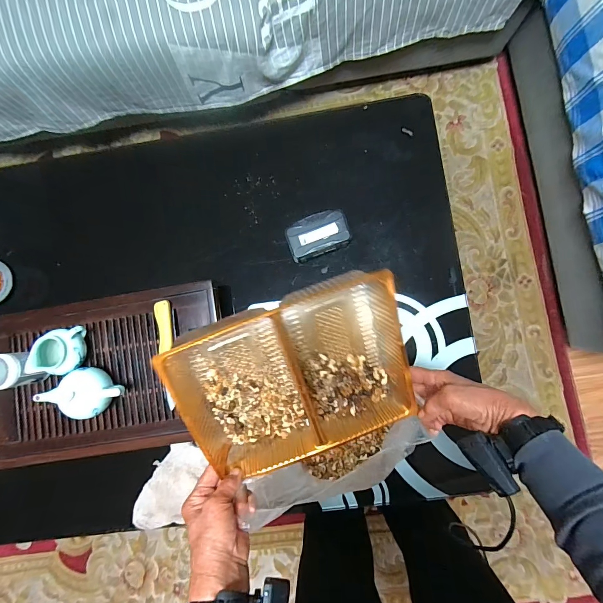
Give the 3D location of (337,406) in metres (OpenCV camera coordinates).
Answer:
(0.053, 0.153, 0.478)

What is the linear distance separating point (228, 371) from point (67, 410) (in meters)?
0.337

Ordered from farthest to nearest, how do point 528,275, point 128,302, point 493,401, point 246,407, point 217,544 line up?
point 528,275, point 128,302, point 246,407, point 493,401, point 217,544

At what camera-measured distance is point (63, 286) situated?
2.625 feet

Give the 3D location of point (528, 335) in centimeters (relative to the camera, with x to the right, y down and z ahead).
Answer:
(70.4, 10.6, 101.7)

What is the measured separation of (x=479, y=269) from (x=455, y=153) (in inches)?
15.41

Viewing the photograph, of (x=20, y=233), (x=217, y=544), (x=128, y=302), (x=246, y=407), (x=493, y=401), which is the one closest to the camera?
(x=217, y=544)

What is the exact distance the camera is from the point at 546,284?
1028 mm

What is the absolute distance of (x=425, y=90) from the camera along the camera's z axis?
3.573ft

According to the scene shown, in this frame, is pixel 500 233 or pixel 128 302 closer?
pixel 128 302

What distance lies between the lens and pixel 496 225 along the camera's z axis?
104.8 cm

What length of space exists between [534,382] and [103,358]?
3.802ft

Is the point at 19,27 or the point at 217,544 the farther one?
the point at 19,27

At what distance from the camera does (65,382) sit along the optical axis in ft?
1.846

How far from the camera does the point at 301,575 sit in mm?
601

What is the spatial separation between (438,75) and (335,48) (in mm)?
438

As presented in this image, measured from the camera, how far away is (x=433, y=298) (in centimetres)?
64.9

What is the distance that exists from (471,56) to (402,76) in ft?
0.675

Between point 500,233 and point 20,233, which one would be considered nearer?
point 20,233

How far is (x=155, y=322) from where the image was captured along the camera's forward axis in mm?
626

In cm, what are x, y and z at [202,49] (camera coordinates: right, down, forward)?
(-23.4, -59.7, 77.4)

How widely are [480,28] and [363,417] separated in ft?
3.440

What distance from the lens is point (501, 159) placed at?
3.451ft
